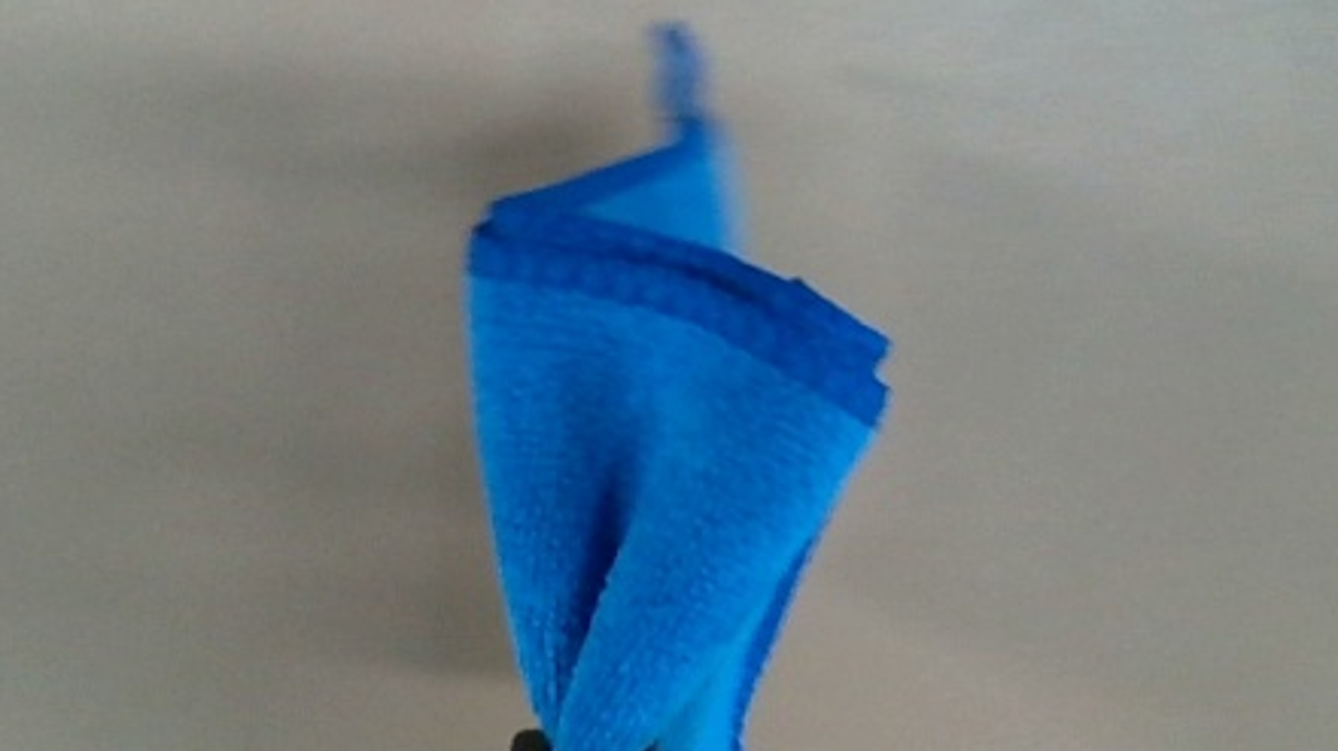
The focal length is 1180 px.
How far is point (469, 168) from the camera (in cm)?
34.9
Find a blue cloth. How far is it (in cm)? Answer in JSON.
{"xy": [676, 399], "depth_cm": 14.7}
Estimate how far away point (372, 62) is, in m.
0.343
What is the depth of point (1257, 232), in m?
0.334
